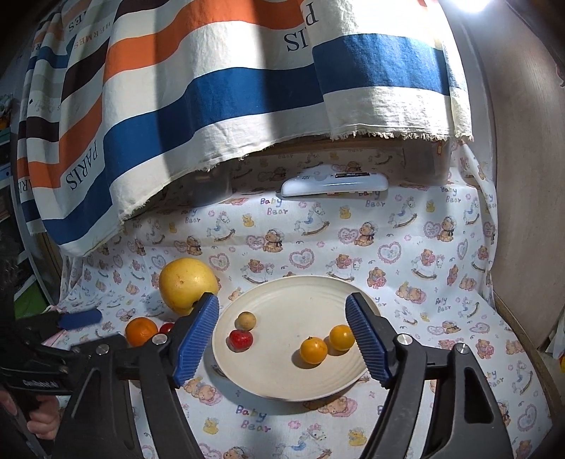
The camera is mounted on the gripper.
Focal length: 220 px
measured depth of point (185, 296) = 25.9 cm.
point (406, 190) camera range = 25.7 cm.
d(point (373, 88), point (415, 194)) = 15.9 cm.
point (373, 88) depth value = 16.2 cm.
point (427, 394) z-depth = 13.1 cm.
measured depth of point (324, 367) = 19.1 cm.
depth to point (415, 194) = 25.5 cm.
